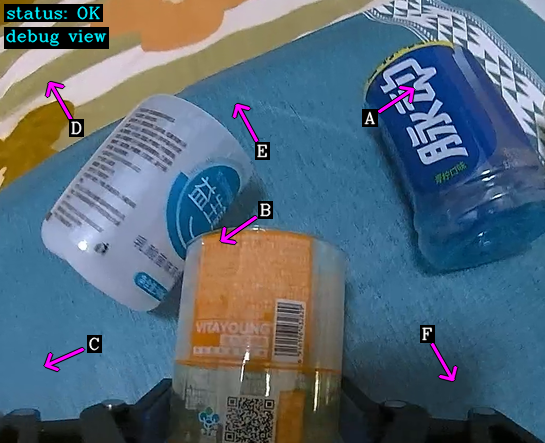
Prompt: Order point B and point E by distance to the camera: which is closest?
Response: Point B.

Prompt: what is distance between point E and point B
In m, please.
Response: 0.121 m.

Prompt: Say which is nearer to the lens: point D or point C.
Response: Point C.

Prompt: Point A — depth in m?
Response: 0.155 m.

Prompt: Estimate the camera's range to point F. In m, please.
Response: 0.156 m.

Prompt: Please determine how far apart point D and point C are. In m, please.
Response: 0.496 m.

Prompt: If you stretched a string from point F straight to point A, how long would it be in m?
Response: 0.125 m.

